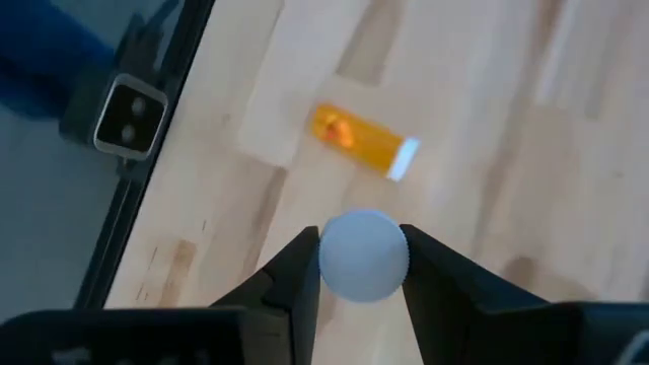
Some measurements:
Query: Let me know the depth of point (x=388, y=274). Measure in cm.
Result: ~9.0 centimeters
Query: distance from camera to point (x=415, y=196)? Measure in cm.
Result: ~20.6 centimeters
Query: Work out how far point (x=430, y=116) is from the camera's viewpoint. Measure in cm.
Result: ~20.8 centimeters
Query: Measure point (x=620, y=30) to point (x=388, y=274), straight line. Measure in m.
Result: ~0.226 meters
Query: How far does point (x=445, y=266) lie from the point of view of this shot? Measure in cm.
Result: ~7.5 centimeters
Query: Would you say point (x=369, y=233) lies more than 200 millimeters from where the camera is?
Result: no
